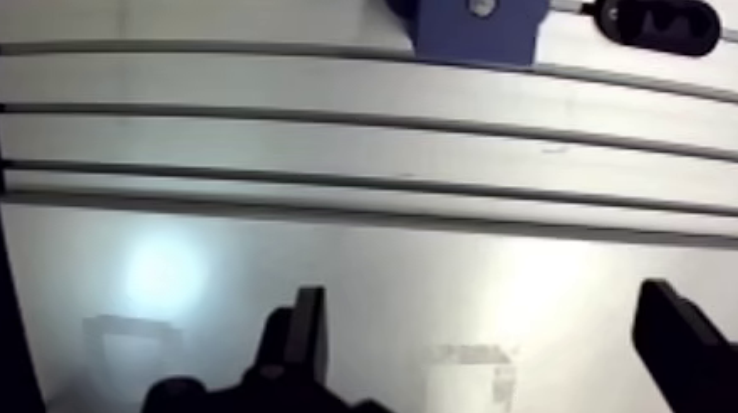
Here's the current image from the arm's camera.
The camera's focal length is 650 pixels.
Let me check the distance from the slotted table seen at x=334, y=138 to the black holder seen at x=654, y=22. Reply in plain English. Straight-line distance, the slotted table seen at x=334, y=138 to the black holder seen at x=654, y=22: 253 mm.
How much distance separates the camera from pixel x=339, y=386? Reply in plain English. The photo places pixel x=339, y=386 at a depth of 562 mm.
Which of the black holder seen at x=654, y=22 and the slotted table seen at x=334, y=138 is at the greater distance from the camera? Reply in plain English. Of the pair the black holder seen at x=654, y=22 and the slotted table seen at x=334, y=138, the one farther out is the slotted table.
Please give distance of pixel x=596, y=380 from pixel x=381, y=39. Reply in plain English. Measured point to point, pixel x=596, y=380 and pixel x=381, y=39 are 362 mm apart.
